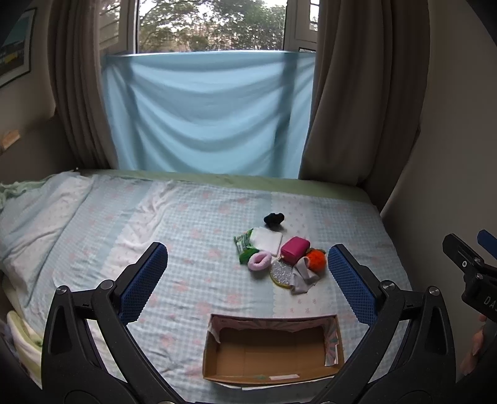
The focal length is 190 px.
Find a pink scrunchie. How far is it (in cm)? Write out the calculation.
Location: (259, 260)
Edges: (247, 264), (272, 257)
Span in pixels = √((272 − 247)² + (264 − 257)²) = 26 px
Actual span ≈ 8.0 cm
Distance from the camera = focal length × actual span / span in pixels = 190 × 8.0 / 26 = 58.5 cm
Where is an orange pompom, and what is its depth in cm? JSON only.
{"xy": [316, 261], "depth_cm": 55.1}
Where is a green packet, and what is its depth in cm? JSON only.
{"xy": [244, 247], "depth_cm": 59.8}
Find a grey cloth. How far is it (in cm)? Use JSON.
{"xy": [304, 275], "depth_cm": 54.1}
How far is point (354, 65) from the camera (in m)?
0.592
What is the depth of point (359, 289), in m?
0.071
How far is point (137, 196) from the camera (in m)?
0.805
